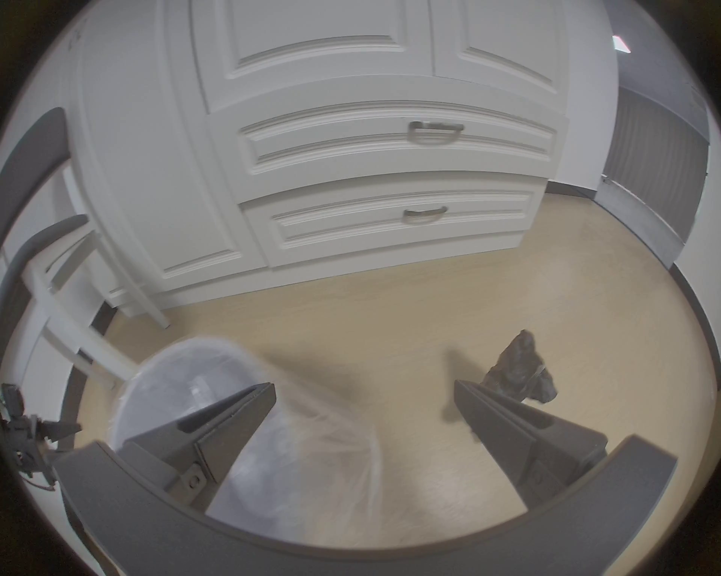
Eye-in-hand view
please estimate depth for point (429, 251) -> Approximately 20.7 inches
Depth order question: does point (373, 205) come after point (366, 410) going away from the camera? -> Yep
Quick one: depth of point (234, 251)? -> Approximately 16.6 inches
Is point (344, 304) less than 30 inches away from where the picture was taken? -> Yep
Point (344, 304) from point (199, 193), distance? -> Approximately 16.3 inches
